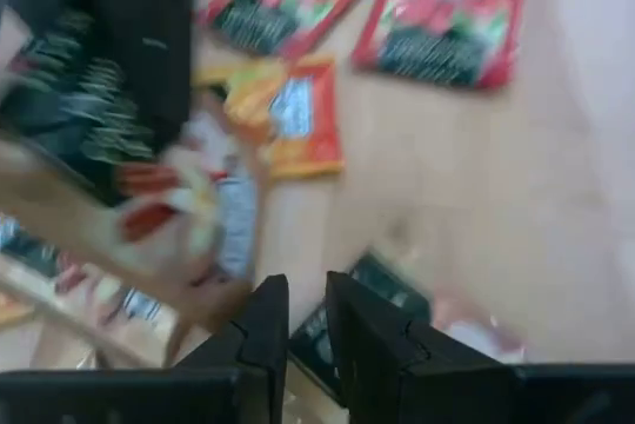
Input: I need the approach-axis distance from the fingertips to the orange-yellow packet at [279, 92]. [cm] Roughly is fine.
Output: 8 centimeters.
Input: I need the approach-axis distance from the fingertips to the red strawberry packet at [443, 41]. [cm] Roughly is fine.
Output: 8 centimeters.
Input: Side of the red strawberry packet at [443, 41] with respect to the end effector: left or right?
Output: Right.
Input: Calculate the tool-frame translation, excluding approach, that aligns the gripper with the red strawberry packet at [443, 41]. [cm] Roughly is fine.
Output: Right by 7 centimeters; up by 7 centimeters.
